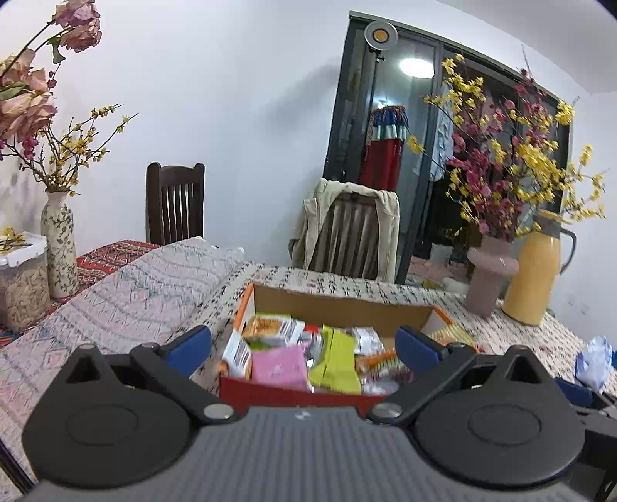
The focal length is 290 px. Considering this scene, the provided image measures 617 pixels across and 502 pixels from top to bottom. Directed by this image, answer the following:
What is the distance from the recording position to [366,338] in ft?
1.361

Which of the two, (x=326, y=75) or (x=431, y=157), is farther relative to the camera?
(x=431, y=157)

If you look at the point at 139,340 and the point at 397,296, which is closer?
the point at 139,340

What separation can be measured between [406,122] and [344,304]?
135.9 cm

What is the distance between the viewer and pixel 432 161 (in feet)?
7.410

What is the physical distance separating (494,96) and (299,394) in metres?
3.121

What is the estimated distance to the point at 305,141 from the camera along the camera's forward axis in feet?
6.153

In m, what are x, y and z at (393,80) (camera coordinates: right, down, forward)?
(0.686, -1.354, 1.853)

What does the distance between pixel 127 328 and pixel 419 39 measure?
252.7cm

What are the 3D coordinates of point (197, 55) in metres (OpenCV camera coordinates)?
(-0.424, -0.793, 0.882)

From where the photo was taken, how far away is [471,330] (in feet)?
1.774

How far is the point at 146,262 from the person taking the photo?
534 mm

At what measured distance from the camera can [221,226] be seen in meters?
1.684

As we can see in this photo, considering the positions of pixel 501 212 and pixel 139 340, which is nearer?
pixel 139 340

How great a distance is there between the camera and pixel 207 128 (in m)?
1.186

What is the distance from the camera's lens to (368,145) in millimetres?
1474

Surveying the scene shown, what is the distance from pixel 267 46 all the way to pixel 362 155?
106.0cm

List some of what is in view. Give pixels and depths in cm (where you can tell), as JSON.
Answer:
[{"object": "lime-green packet", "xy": [336, 359], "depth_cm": 30.1}, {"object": "speckled vase", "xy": [59, 243], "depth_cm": 35.7}, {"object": "jar", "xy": [22, 285]}, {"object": "folded woven cloth", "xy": [127, 293], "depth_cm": 42.4}, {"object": "pink packet", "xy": [278, 366], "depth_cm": 27.9}, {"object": "open cardboard box", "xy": [339, 305], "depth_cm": 45.9}]
